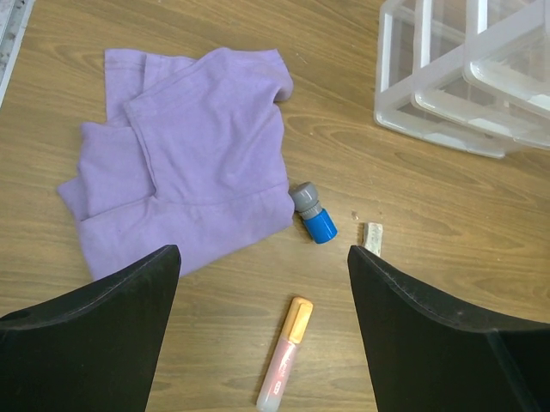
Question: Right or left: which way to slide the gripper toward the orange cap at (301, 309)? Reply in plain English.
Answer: To line up with the orange cap at (301, 309), the gripper must shift right.

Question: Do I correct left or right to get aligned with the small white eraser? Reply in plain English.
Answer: Compared with the jaws, the small white eraser is off to the right.

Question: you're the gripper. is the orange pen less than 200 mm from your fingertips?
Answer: no

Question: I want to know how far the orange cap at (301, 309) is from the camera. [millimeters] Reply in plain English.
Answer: The orange cap at (301, 309) has a depth from the camera of 350 mm.

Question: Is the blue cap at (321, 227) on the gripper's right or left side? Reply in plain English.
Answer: For alignment with the blue cap at (321, 227), the direction of travel is right.

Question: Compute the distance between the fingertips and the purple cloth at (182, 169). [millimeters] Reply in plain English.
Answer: The distance separating the purple cloth from the fingertips is 181 mm.

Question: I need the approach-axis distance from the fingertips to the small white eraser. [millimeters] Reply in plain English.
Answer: Looking down the gripper's axis, the fingertips are behind the small white eraser by 156 mm.

